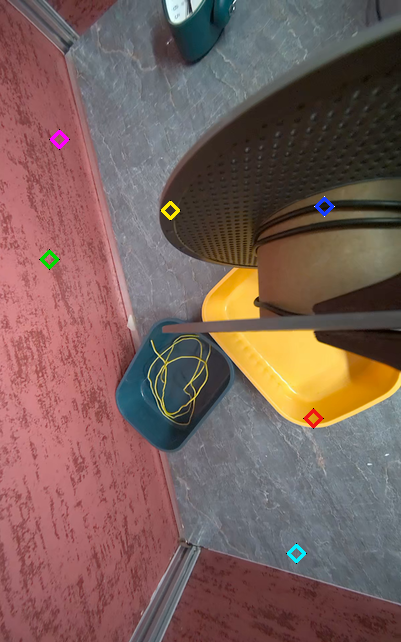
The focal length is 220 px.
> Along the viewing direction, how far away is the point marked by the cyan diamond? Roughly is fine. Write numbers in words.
forty-two centimetres
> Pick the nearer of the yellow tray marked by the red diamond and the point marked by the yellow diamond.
the point marked by the yellow diamond
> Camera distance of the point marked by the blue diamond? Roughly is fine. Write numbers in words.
ten centimetres
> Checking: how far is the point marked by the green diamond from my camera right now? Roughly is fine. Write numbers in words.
thirty-nine centimetres
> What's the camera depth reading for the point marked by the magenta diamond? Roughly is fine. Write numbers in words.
forty-five centimetres
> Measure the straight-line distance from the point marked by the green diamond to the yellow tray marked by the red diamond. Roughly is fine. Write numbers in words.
forty-seven centimetres
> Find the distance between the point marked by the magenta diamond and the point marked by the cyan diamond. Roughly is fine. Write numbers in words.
ninety centimetres
